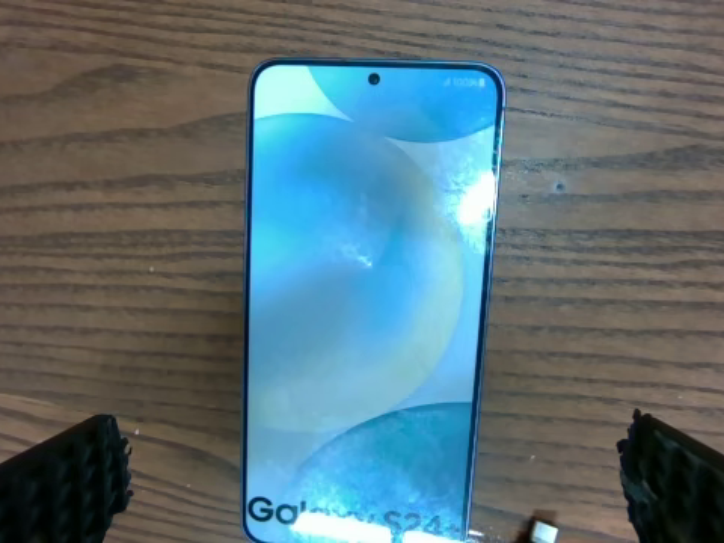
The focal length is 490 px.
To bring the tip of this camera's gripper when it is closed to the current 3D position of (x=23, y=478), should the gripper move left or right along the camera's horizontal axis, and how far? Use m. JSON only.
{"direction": "left", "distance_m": 0.046}

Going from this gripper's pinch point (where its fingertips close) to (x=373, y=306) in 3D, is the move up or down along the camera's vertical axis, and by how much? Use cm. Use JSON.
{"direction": "up", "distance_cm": 2.3}

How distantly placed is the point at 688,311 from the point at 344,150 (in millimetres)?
117

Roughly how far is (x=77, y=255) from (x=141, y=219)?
0.03m

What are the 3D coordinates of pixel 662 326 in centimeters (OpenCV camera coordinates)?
(9.4, 1.7, 15.2)

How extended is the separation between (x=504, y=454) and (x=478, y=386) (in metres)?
0.03

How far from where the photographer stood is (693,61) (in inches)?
5.61

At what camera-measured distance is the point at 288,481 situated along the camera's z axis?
0.525 ft

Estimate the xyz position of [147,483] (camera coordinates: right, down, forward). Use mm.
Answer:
(-77, 76, 174)

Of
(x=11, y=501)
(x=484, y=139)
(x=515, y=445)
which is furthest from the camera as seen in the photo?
(x=515, y=445)

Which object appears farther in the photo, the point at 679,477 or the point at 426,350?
the point at 426,350

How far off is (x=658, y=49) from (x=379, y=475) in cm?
15.5

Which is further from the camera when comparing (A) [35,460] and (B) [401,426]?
(B) [401,426]

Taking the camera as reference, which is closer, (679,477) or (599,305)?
(679,477)

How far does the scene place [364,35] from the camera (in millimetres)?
150

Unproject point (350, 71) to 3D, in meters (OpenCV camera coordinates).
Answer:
(-0.003, -0.058, 0.142)

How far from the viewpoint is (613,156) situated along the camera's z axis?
0.15 m

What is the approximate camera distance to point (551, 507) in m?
0.16

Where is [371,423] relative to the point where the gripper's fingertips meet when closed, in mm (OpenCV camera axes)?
(4, 14, 59)

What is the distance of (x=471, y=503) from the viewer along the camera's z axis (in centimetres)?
16.4

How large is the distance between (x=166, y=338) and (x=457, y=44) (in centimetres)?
13.4

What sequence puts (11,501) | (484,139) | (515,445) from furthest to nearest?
(515,445) → (484,139) → (11,501)

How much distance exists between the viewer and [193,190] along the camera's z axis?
160 millimetres

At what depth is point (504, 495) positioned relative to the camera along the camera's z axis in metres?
0.16

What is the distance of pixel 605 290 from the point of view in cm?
15.2

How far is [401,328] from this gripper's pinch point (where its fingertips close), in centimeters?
5.9

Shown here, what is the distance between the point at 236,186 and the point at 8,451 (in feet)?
0.43
